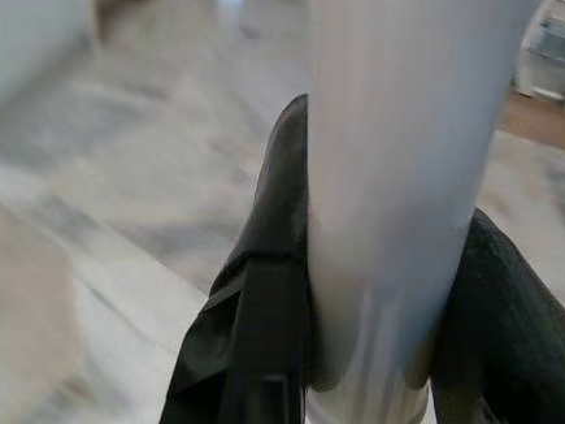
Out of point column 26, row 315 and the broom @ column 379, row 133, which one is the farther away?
Point column 26, row 315
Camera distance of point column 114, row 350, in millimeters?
874 millimeters
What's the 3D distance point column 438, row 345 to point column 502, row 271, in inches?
0.7 inches
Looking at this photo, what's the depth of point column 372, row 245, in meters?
0.062 meters
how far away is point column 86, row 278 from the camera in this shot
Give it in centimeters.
94.3 centimeters
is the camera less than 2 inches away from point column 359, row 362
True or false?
False
